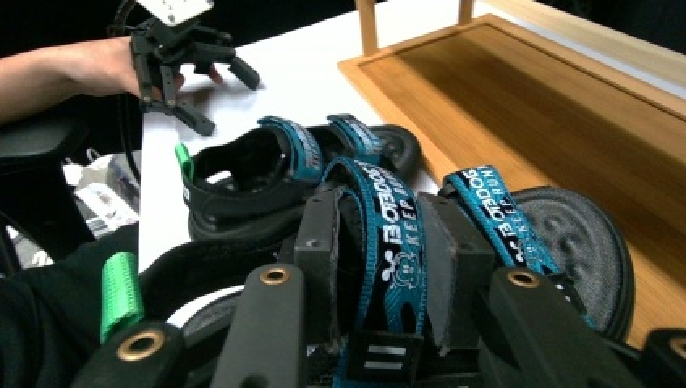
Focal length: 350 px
**Could you check if point 664,73 is closer to the camera than 900 mm?**
Yes.

**Could you check if point 432,160 is closer to the camera than 100 mm?**
No.

**Could you check if point 211,335 is closer to the camera than 200 mm?**
Yes.

**Could you check if point 526,196 is closer to the camera than 95 mm?**
No.

**Could you check if point 296,317 is closer to the camera than 30 mm?**
No.

**Could you check if point 612,288 is closer to the camera than 50 mm?**
No.

